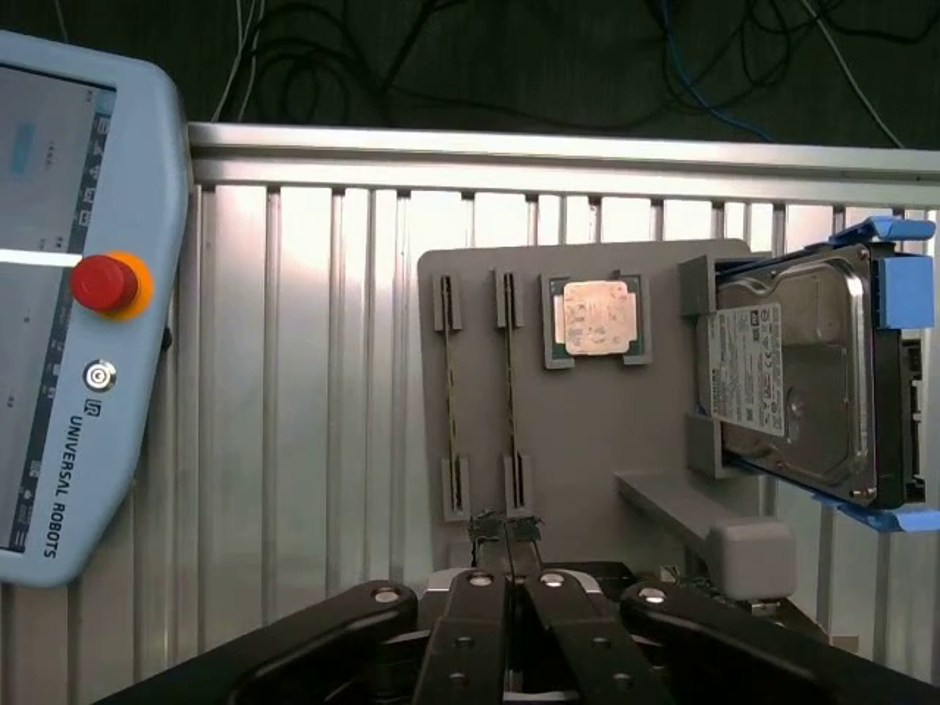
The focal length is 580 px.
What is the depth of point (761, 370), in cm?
27.7
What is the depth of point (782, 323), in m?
0.259
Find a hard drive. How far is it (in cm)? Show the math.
Position in the image: (804, 381)
Opposite edges: (803, 251), (813, 488)
Apparent size = √((813 − 803)² + (488 − 251)²) = 237 px
Real size ≈ 10.2 cm
Distance from the camera = focal length × real size ÷ apparent size = 580 × 10.2 ÷ 237 = 25.0 cm
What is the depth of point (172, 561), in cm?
35.4
